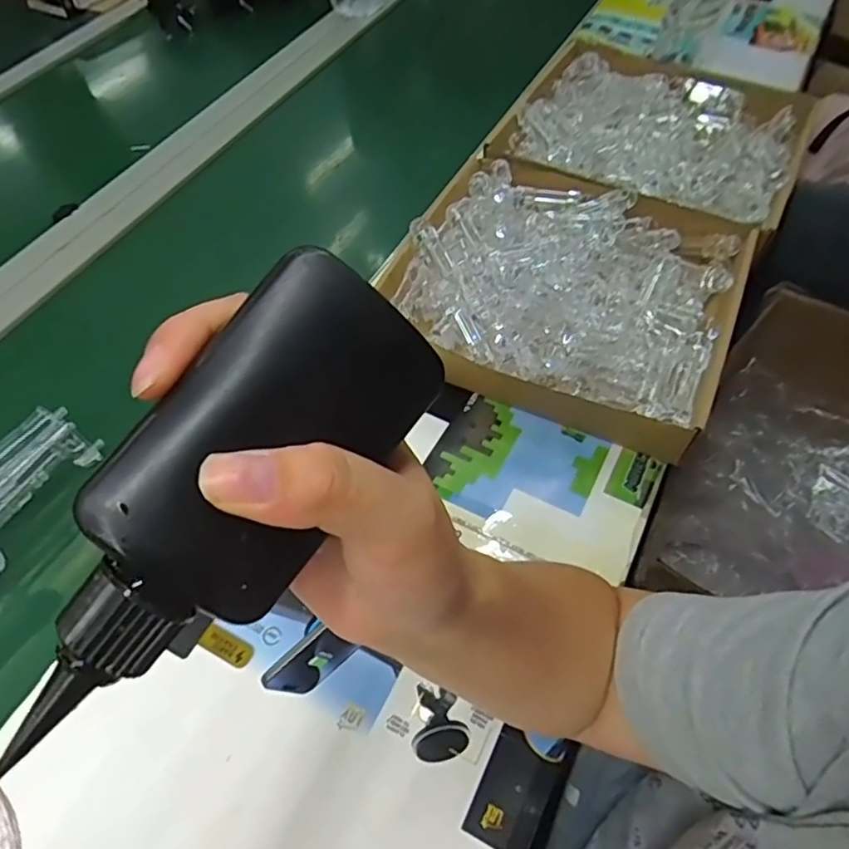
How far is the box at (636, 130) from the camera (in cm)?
74.7
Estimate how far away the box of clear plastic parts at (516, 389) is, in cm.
59.2
